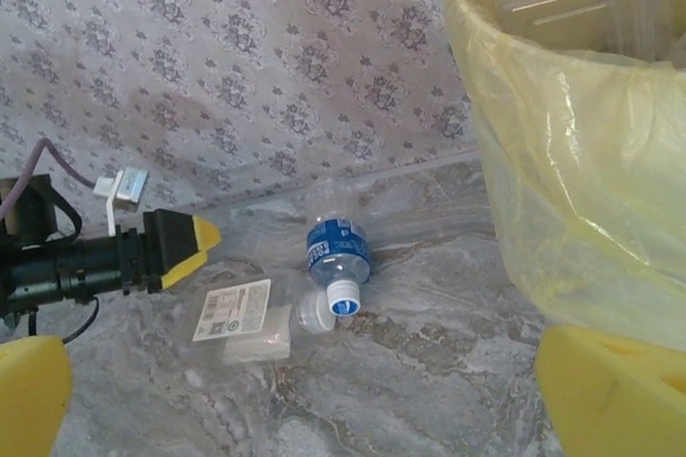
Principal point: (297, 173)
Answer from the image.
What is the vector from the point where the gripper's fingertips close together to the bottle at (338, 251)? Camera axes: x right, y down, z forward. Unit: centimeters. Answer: 3.8, 4.1, 37.1
